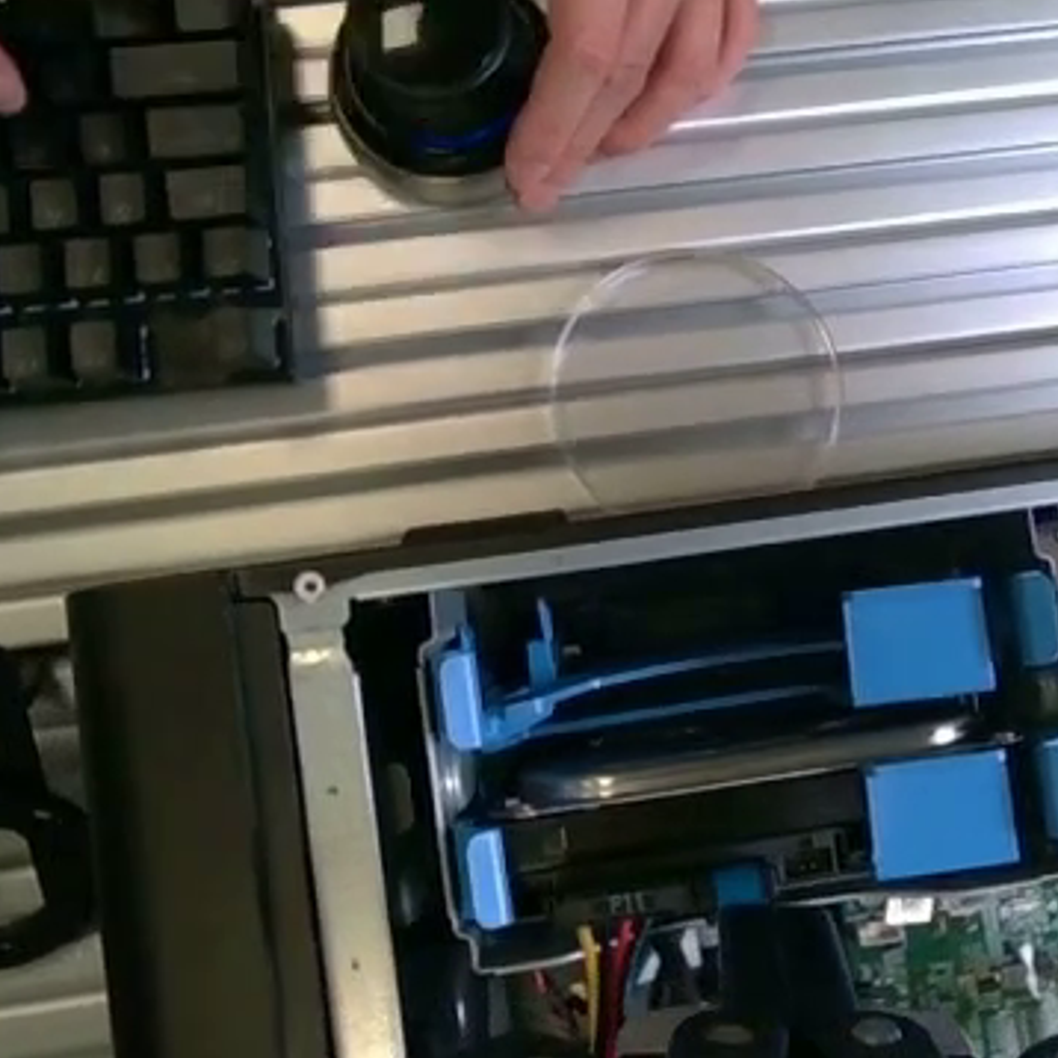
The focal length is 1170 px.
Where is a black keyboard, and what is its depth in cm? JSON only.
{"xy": [16, 172], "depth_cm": 33.7}
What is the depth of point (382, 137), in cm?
34.9
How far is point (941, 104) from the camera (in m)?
0.392
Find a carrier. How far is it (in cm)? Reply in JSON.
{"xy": [944, 826], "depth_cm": 20.8}
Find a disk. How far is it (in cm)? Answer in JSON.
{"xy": [695, 784], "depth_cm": 21.3}
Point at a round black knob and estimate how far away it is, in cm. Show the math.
Pixel: (438, 69)
Edges: (342, 29), (528, 96)
Apparent span = sqrt((528 - 342)**2 + (96 - 29)**2) = 198 px
Actual span ~ 5.6 cm
Distance = focal length * actual span / apparent span = 1170 * 5.6 / 198 = 33.1 cm
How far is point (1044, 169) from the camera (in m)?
0.392
